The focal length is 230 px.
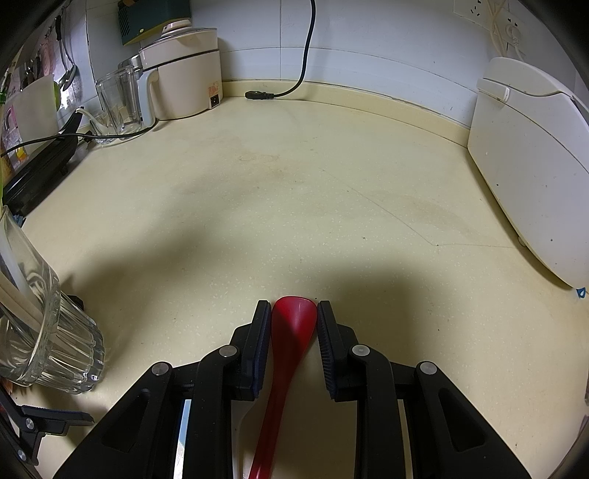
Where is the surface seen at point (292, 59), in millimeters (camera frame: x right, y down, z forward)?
(2, -389, 340)

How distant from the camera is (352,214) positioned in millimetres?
180

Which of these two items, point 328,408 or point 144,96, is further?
point 144,96

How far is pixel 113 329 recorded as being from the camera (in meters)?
0.114

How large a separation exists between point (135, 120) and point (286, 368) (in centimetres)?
54.8

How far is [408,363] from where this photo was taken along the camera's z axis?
10.6 centimetres

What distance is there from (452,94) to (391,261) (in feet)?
1.325

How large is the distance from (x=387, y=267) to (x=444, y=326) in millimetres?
59

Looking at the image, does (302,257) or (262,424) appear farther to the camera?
(302,257)

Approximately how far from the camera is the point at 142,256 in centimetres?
15.4

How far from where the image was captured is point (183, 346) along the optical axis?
11.4cm

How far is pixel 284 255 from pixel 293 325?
5.3 centimetres

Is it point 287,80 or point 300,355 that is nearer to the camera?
point 300,355

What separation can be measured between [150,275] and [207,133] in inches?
9.87

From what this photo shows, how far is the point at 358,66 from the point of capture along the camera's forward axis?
31.2 cm

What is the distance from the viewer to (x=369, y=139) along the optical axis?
282 millimetres

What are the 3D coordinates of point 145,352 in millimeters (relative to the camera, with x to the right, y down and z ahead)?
(-89, 62, 108)

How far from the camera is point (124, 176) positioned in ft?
0.778

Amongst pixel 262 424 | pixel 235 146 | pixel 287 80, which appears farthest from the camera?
pixel 287 80

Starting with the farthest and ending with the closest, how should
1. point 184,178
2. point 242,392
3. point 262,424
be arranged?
point 184,178
point 262,424
point 242,392

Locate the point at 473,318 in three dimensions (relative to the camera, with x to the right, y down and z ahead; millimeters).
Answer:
(132, 49, 119)

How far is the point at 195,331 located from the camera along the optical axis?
12.0cm

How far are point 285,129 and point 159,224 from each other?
0.220 m
